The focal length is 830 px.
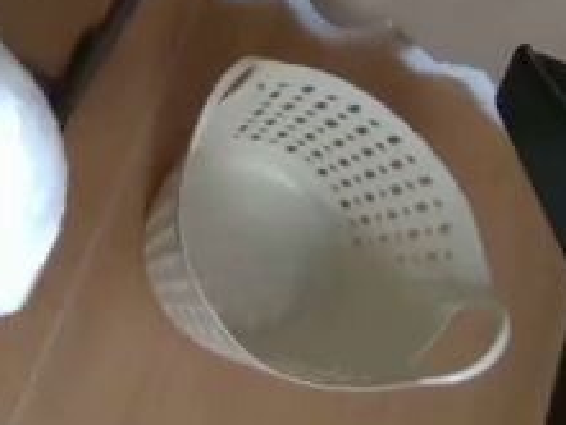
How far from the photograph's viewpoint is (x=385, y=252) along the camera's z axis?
1.331 metres

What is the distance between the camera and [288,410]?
1385 mm

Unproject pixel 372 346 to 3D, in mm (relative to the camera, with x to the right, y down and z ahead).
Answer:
(117, 180, 1194)

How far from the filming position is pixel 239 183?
1.385 m

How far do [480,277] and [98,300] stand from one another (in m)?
0.558

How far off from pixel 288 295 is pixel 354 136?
29.2 cm

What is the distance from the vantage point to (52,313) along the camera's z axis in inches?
49.56

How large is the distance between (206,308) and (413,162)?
368 mm

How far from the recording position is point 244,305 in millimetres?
1343

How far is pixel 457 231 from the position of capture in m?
1.207

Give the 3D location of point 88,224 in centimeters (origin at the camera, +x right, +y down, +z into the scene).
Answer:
(-30.9, 1.9, 130.3)

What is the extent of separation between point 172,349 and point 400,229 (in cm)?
39.7

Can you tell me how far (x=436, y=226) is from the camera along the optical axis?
4.061 ft

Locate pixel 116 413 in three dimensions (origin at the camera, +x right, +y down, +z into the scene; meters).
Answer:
(-0.254, 0.304, 1.275)

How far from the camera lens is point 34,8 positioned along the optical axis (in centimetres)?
131.9

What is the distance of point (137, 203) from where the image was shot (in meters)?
1.341
